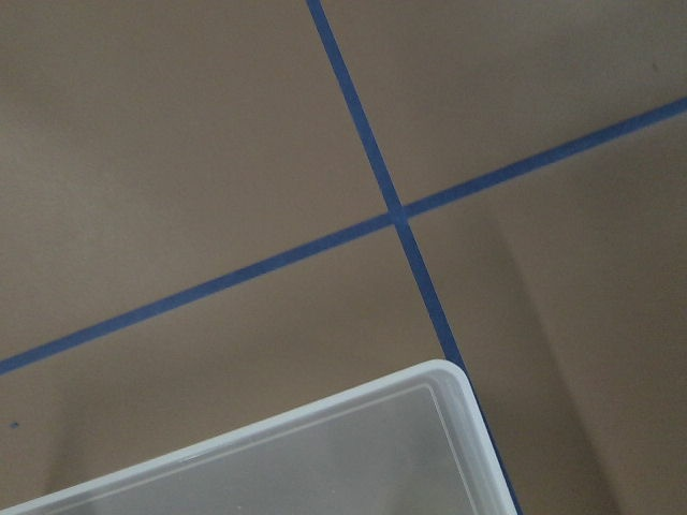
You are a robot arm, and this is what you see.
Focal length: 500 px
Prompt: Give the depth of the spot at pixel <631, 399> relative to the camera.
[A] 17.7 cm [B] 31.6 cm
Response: B

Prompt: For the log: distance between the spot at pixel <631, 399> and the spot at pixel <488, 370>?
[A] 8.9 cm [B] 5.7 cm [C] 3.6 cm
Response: A

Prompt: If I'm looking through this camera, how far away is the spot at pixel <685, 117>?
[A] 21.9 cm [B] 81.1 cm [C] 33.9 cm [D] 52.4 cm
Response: C

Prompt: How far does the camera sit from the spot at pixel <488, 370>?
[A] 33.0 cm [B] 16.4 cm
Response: A

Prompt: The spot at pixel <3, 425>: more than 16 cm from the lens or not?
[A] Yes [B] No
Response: A

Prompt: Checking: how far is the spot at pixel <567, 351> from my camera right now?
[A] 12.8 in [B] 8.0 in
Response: A

